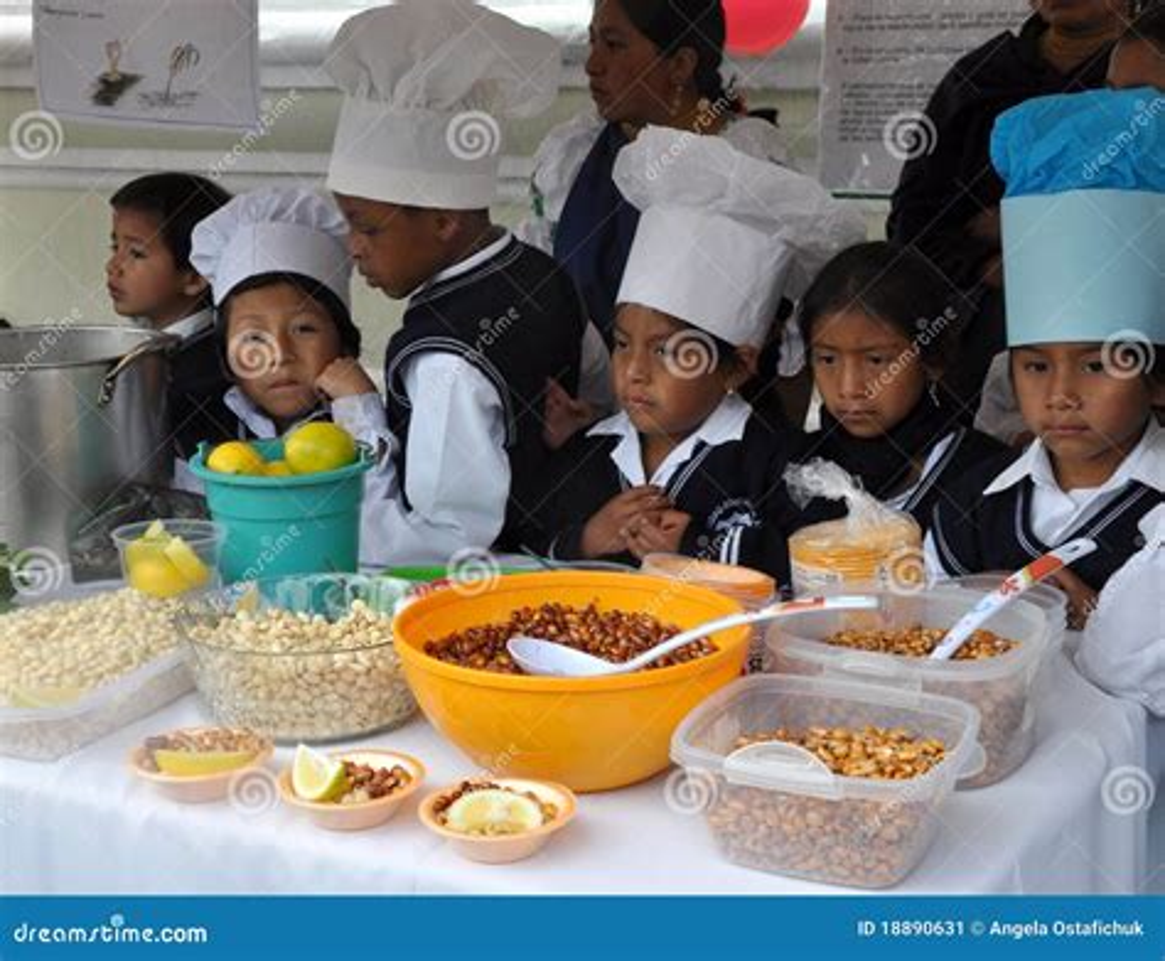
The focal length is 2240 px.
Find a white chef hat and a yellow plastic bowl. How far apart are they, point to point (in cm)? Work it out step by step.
White chef hat: pixel (723, 232), depth ≈ 239.3 cm
Yellow plastic bowl: pixel (566, 706), depth ≈ 168.6 cm
Gap in the image plane ≈ 46.4 cm
Depth gap = 239.3 - 168.6 = 70.7 cm
Total distance = sqrt(gap in the image plane^2 + depth gap^2) = sqrt(46.4^2 + 70.7^2) = 84.6 cm
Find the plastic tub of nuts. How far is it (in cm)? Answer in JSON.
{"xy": [827, 775], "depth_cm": 160.4}
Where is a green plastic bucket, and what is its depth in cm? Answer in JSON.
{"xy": [286, 517], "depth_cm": 205.6}
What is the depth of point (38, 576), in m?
2.162
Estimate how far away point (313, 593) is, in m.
1.968
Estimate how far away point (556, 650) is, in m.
1.770
